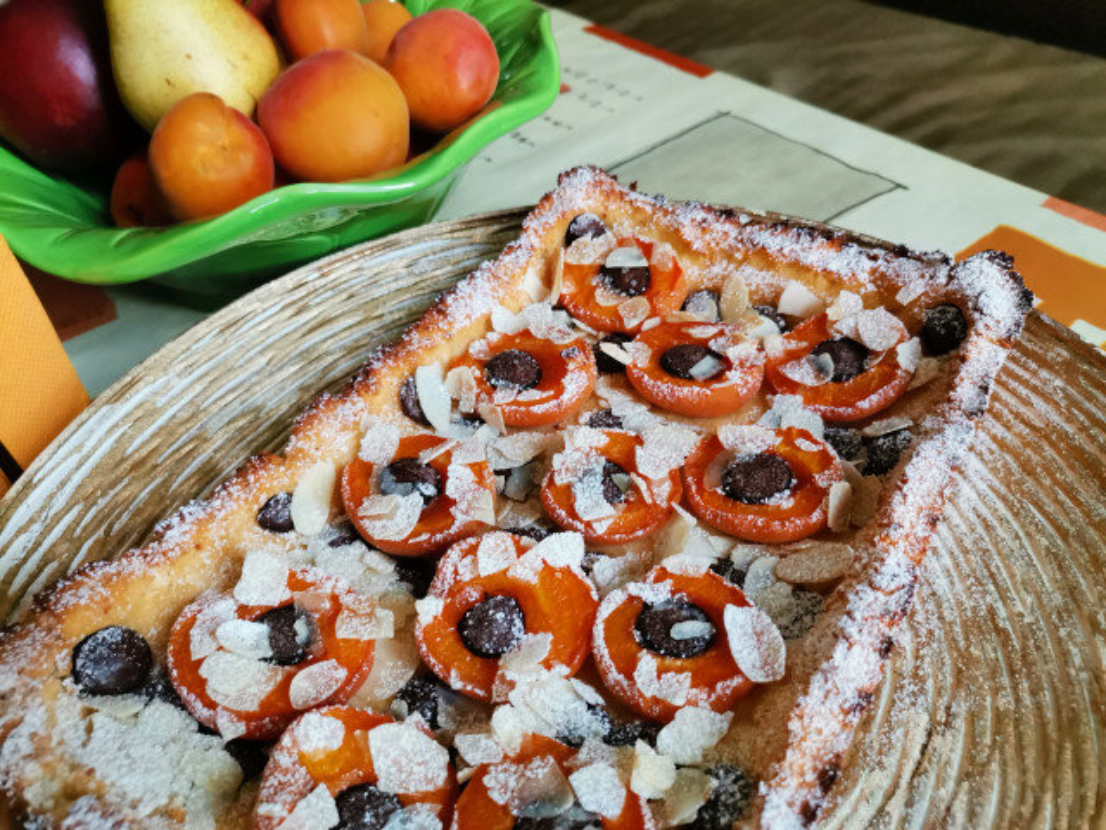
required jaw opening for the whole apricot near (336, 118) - 44 mm
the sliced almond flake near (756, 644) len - 19 mm
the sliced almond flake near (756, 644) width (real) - 11 mm
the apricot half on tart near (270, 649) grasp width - 48 mm
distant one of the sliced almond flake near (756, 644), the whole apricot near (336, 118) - the whole apricot
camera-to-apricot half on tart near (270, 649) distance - 313 mm
